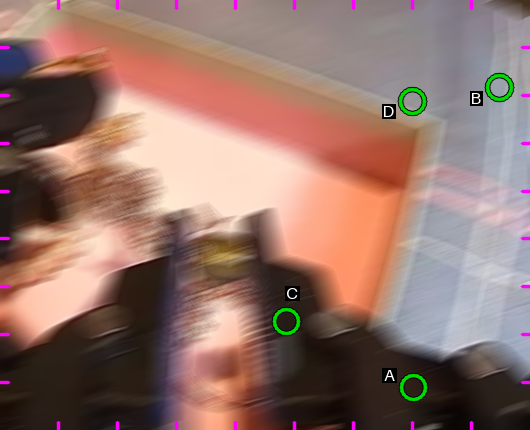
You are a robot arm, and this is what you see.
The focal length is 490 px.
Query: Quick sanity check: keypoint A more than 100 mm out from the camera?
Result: No.
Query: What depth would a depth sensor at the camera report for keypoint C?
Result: 86 mm or so.
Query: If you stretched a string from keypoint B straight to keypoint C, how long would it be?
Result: I'd say 272 mm.
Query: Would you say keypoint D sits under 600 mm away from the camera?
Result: Yes.
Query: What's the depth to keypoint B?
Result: 291 mm from the camera.
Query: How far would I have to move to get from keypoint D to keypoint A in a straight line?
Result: About 229 mm apart.
